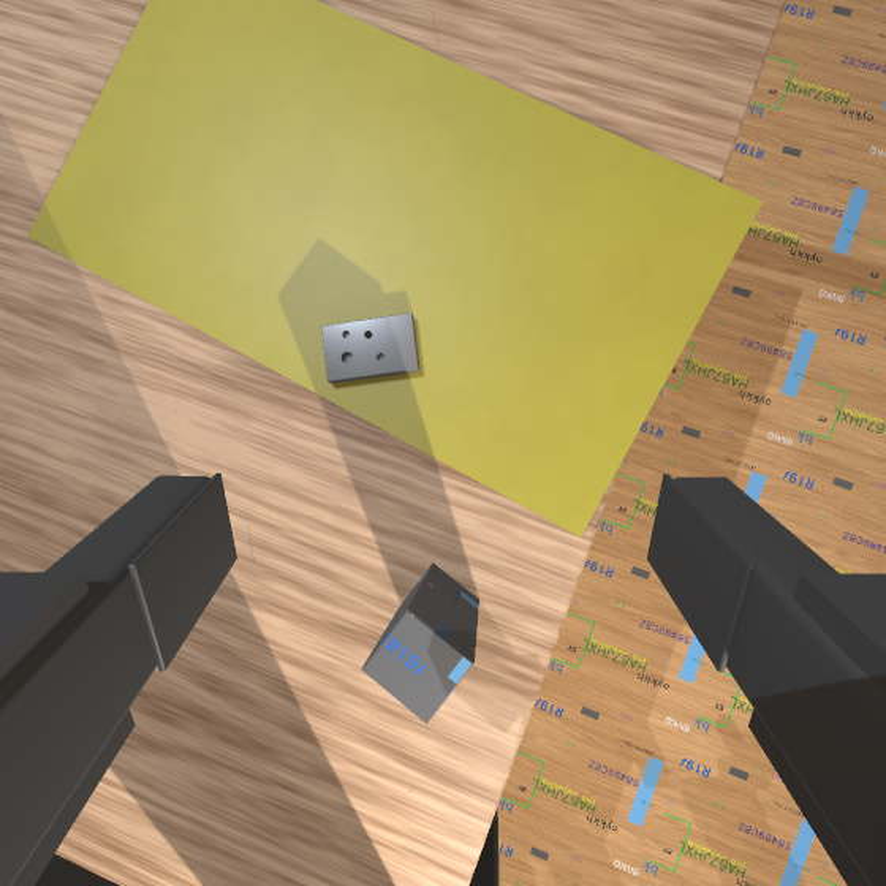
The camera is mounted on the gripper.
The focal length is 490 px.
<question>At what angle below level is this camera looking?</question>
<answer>About 84 deg.</answer>
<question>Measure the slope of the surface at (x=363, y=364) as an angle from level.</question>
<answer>About 0 deg.</answer>
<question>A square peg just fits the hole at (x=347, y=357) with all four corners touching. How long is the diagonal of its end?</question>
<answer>About 0.3 inches.</answer>
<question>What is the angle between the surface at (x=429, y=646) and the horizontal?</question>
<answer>About 0 deg.</answer>
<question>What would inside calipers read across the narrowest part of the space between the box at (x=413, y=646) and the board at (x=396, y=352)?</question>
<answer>About 4.9 inches.</answer>
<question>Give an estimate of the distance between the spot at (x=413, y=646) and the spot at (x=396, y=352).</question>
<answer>About 7.1 inches.</answer>
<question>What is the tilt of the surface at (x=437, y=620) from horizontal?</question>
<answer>About 90 deg.</answer>
